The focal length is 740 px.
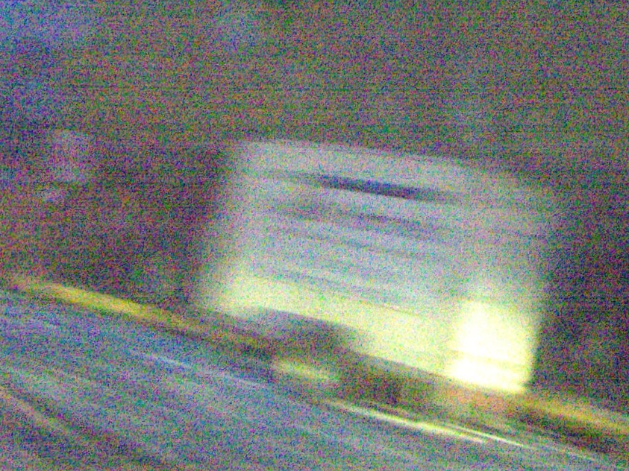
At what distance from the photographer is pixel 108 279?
1190cm

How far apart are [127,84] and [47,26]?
2046mm

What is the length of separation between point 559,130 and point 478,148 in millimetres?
993

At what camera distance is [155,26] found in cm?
1174

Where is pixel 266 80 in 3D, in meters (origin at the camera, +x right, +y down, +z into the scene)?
(-0.62, -2.03, 10.32)

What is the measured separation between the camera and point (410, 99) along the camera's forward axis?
8921mm

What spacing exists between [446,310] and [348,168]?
168cm

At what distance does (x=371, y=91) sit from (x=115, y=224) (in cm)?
481

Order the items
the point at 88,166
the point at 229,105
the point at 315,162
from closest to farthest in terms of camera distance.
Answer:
the point at 315,162 → the point at 229,105 → the point at 88,166

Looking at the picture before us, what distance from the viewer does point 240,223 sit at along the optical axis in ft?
25.6

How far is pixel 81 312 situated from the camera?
11661mm

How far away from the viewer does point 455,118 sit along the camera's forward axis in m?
8.51

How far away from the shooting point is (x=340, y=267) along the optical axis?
6963 millimetres

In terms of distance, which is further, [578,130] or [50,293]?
[50,293]

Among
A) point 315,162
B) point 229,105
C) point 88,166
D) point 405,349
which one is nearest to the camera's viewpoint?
point 405,349

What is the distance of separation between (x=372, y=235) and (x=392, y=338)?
3.08 ft

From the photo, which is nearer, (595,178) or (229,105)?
(595,178)

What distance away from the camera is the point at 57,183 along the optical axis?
12833 mm

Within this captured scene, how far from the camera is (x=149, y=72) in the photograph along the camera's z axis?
11684 millimetres

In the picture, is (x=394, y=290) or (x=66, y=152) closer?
(x=394, y=290)

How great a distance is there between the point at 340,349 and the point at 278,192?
174 centimetres

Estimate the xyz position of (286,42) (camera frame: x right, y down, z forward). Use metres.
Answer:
(-0.35, -2.51, 10.14)

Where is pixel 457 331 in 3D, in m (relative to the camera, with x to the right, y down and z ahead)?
(1.22, 0.78, 6.13)
